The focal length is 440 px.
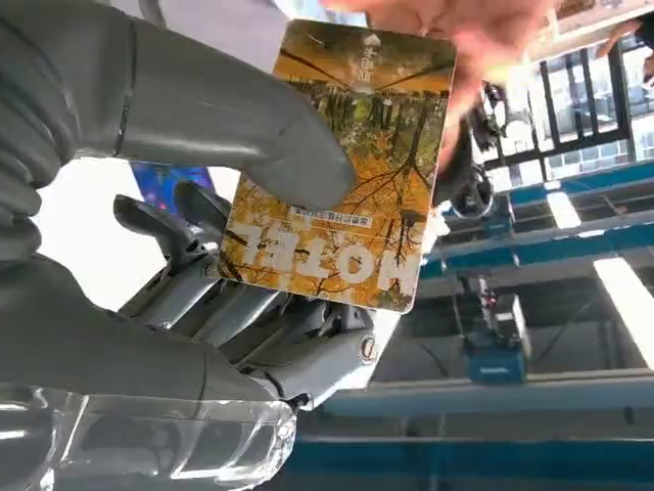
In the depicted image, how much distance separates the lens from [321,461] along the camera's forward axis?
2.105 metres

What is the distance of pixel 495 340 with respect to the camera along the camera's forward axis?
2023 mm

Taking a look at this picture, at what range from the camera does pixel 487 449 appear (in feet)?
6.016

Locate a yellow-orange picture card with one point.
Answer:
[387, 164]

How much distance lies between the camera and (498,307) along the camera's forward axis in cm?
201.4

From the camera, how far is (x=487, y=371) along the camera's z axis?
196.0 centimetres

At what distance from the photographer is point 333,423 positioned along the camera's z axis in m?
2.399

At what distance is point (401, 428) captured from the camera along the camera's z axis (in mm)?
2313

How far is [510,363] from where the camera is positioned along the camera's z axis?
193.2 cm
